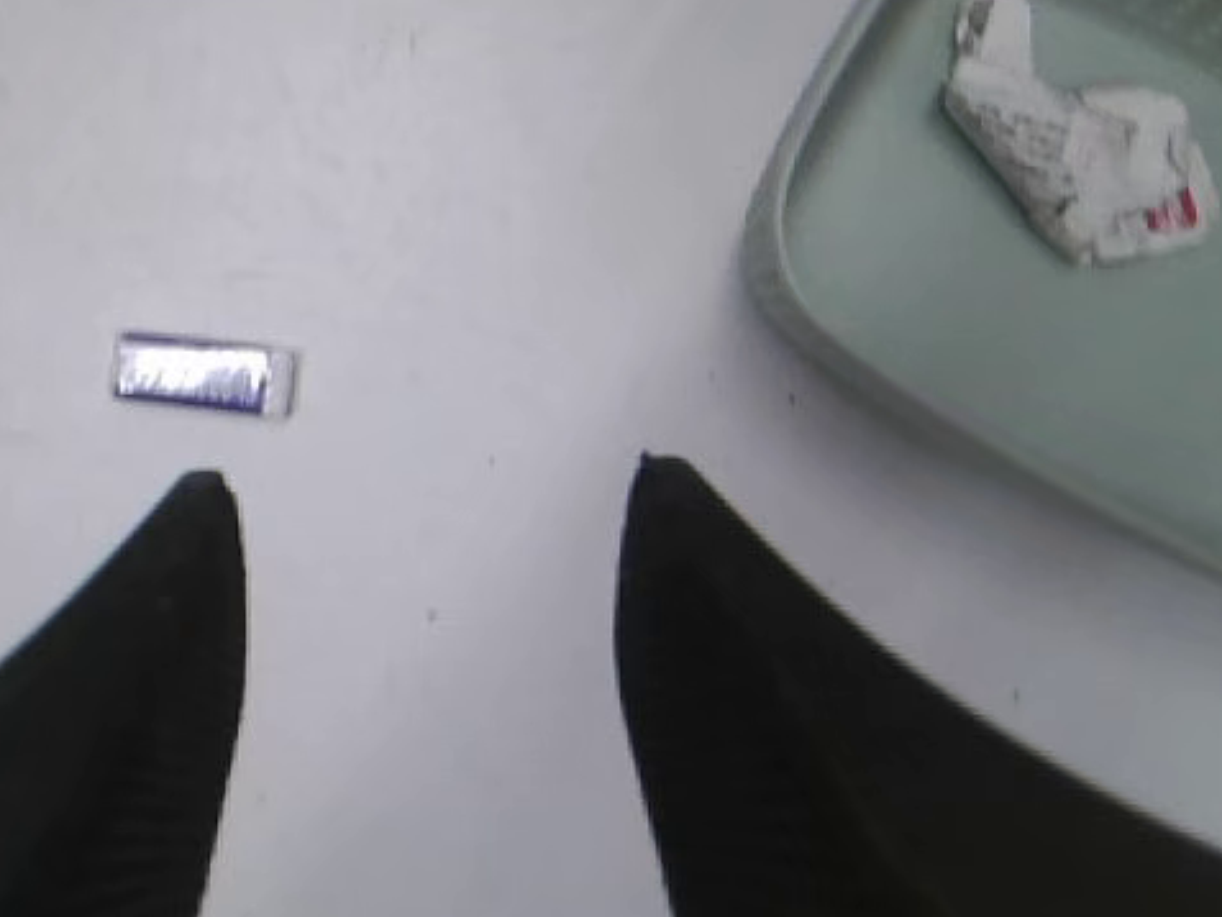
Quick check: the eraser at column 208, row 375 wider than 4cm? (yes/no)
No.

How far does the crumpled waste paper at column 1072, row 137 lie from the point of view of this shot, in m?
0.335m.

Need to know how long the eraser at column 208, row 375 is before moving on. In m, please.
0.053m.

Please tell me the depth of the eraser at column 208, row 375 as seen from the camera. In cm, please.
36.3cm.

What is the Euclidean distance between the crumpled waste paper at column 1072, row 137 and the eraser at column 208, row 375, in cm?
24.4cm.

